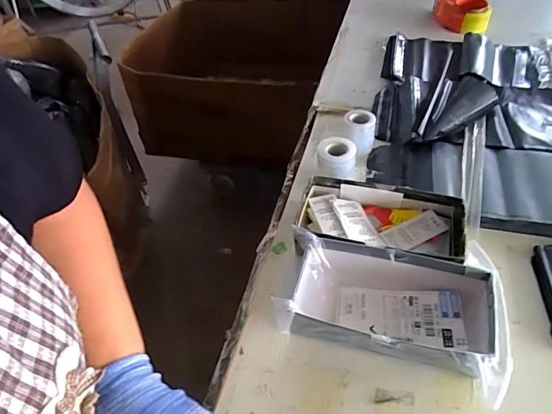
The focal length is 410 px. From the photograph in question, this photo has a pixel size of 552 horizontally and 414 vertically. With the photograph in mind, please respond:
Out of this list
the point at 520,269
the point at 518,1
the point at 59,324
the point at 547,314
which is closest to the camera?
the point at 59,324

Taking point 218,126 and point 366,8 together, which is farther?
point 218,126

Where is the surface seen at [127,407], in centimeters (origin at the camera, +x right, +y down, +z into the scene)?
(-11.3, 15.4, 32.0)

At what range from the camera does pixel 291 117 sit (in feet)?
4.525

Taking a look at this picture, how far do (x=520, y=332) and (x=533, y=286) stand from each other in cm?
7.4

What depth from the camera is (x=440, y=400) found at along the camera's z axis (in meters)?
0.417

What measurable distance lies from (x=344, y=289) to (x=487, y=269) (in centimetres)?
16.9

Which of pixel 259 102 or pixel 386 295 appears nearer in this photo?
pixel 386 295

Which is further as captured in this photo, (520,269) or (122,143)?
(122,143)

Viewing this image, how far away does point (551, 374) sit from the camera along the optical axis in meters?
0.423

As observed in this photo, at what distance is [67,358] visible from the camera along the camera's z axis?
0.238 metres

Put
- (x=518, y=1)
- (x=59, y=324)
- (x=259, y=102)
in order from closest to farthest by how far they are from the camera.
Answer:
(x=59, y=324) < (x=518, y=1) < (x=259, y=102)

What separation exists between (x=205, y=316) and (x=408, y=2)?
1.397 metres

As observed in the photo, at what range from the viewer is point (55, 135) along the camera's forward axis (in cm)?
32.0

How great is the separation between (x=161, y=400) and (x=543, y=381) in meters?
0.389

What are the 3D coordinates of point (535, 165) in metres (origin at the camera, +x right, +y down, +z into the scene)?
(0.392, -0.063, 0.589)

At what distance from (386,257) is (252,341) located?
189mm

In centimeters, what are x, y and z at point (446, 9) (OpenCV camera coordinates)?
(40.0, -46.3, 93.1)

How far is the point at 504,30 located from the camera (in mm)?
1163

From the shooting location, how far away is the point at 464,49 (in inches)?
32.35

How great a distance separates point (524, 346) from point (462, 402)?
106 mm

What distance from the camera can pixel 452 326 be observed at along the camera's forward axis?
455 mm

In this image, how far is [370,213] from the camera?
57.5 cm
